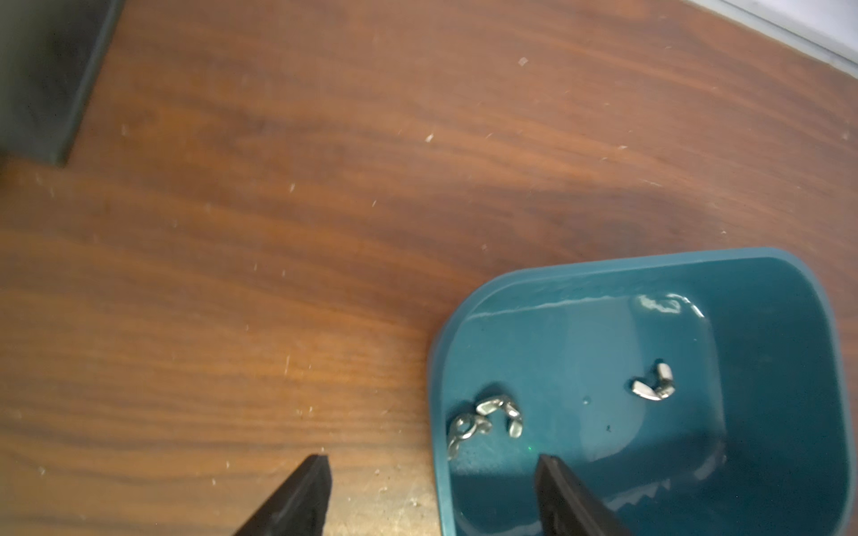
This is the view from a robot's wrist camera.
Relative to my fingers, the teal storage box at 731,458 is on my right.
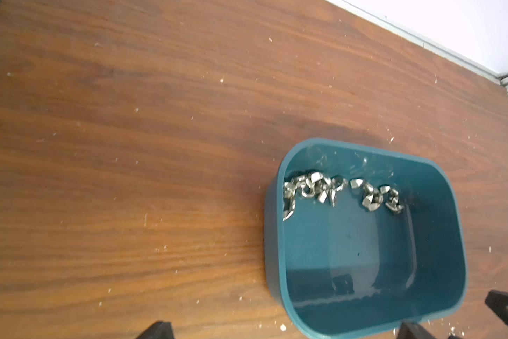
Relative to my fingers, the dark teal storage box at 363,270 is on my right.
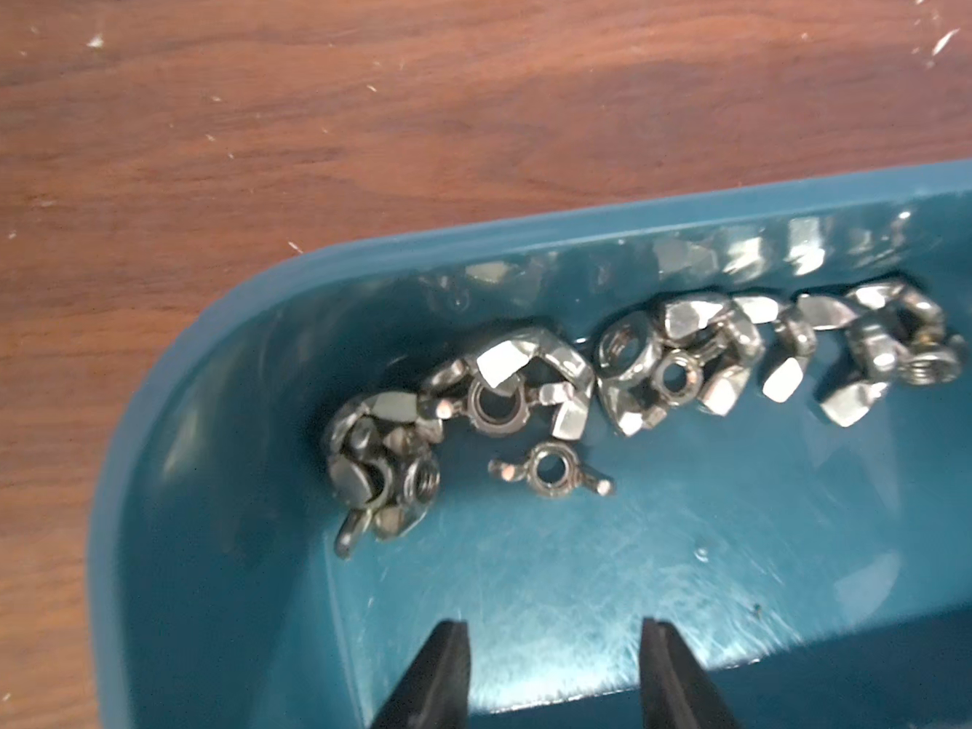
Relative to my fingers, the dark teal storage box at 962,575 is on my right.
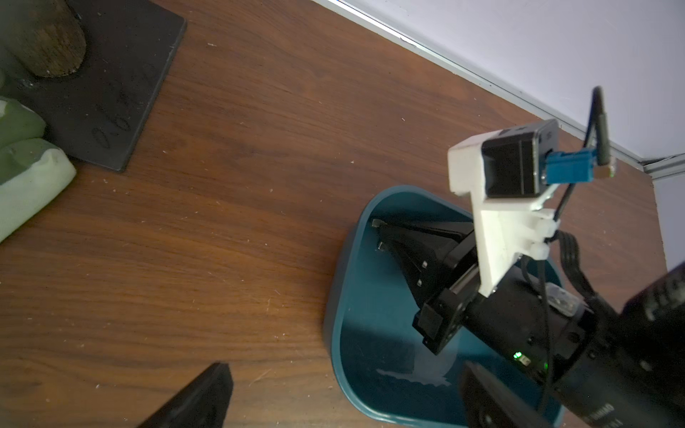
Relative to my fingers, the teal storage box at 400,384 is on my right.
